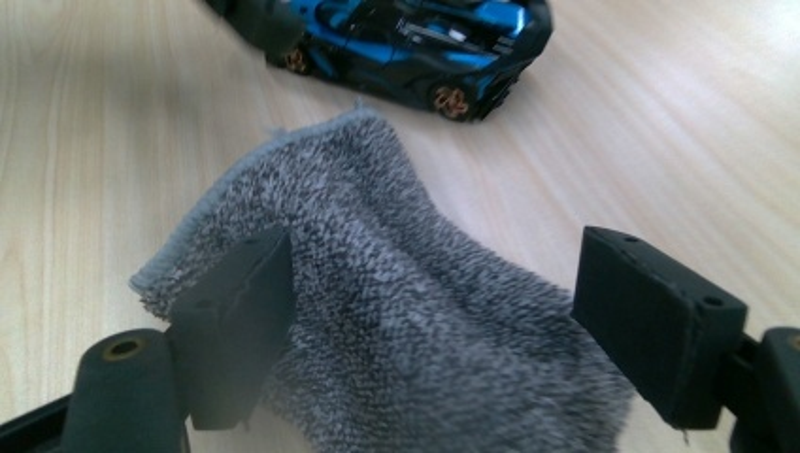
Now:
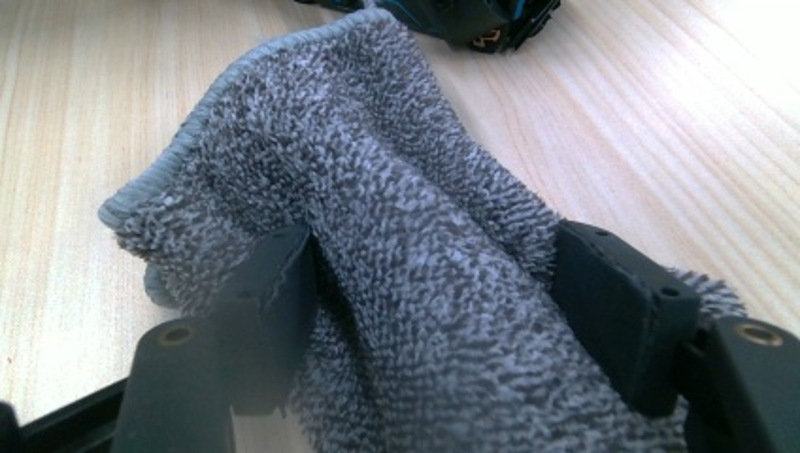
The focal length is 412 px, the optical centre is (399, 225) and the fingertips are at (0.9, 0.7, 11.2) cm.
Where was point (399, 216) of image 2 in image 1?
[376, 285]
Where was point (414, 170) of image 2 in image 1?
[390, 247]
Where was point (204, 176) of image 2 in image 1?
[215, 238]
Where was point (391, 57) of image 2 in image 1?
[376, 148]
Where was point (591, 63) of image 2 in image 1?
[546, 130]
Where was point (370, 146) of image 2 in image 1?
[358, 227]
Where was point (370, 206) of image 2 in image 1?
[356, 276]
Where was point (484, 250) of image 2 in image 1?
[440, 311]
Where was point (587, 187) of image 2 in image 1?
[541, 244]
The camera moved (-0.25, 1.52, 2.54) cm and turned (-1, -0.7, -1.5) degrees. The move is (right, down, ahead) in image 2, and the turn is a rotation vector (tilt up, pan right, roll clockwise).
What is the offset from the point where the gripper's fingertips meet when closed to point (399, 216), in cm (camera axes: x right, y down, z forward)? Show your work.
Same point in image 1: (376, 285)
Lens distortion: small
Without the rotation = (376, 285) rotated by (1, 0.7, 1.5) degrees = (380, 277)
Parallax in y = 277 - 216 = 61 px
Pixels from centre = 277 - 225 = 52 px
Depth = (focal length · move down - pixels from centre · move ahead) / parallax = (412 · 1.52 - 52 · 2.54) / 61 = (626.24 - 132.08) / 61 = 494.16 / 61 = 8.1 cm
Right of the camera = (x - centre x) · depth / focal length = (399 - 399) · 8.1 / 412 = 0.0 cm
Down from the camera = (y - centre y) · depth / focal length = (216 - 225) · 8.1 / 412 = -0.2 cm
Offset = (right, down, depth) - fingertips = (0.0, -0.2, 8.1) - (0.9, 0.7, 11.2) = (-0.9, -0.9, -3.1) cm
If I closed now, would that point be between the fingertips? maybe
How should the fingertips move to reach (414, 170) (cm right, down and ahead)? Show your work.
Same point in image 1: (390, 247)
Lens distortion: small
Without the rotation = (390, 247) rotated by (1, 0.7, 1.5) degrees = (395, 240)
Parallax in y = 240 - 170 = 70 px
Pixels from centre = 240 - 225 = 15 px
Depth = (focal length · move down - pixels from centre · move ahead) / parallax = (412 · 1.52 - 15 · 2.54) / 70 = (626.24 - 38.1) / 70 = 588.14 / 70 = 8.4 cm
Right of the camera = (x - centre x) · depth / focal length = (414 - 399) · 8.4 / 412 = 0.3 cm
Down from the camera = (y - centre y) · depth / focal length = (170 - 225) · 8.4 / 412 = -1.1 cm
Offset = (right, down, depth) - fingertips = (0.3, -1.1, 8.4) - (0.9, 0.7, 11.2) = (-0.6, -1.8, -2.8) cm
If I closed now, would that point be between the fingertips? no
